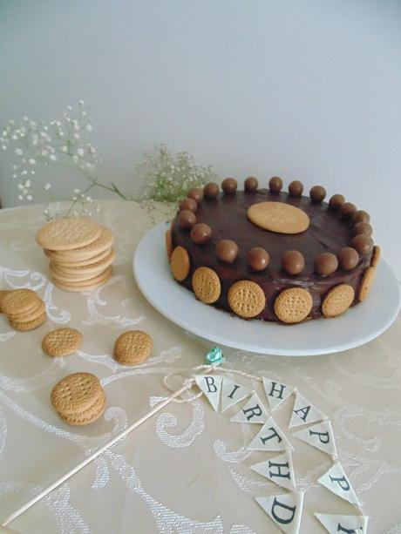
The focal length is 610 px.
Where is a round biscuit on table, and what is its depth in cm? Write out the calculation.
Location: (68, 233)
Opposite edges: (37, 238), (100, 228)
Apparent span = √((100 - 37)² + (238 - 228)²) = 64 px
True span ≈ 6.4 cm
Distance from the camera = focal length × true span / apparent span = 610 × 6.4 / 64 = 61.0 cm
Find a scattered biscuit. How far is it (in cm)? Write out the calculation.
Location: (132, 348)
Opposite edges: (114, 356), (151, 339)
Apparent span = √((151 - 114)² + (356 - 339)²) = 41 px
True span ≈ 3.6 cm
Distance from the camera = focal length × true span / apparent span = 610 × 3.6 / 41 = 53.6 cm
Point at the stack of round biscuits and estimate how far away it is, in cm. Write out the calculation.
Location: (78, 253)
Opposite edges: (50, 222), (105, 282)
Apparent span = √((105 - 50)² + (282 - 222)²) = 81 px
True span ≈ 8.1 cm
Distance from the camera = focal length × true span / apparent span = 610 × 8.1 / 81 = 61.0 cm
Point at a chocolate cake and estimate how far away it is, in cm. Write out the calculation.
Location: (273, 250)
Opposite edges: (166, 236), (376, 264)
Apparent span = √((376 - 166)² + (264 - 236)²) = 212 px
True span ≈ 20.0 cm
Distance from the camera = focal length × true span / apparent span = 610 × 20.0 / 212 = 57.5 cm
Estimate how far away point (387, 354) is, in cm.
56.4
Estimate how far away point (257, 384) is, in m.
0.53
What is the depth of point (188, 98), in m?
0.79
